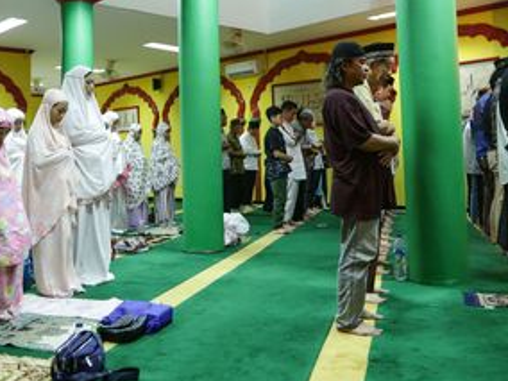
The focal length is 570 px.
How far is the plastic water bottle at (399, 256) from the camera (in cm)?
456.6
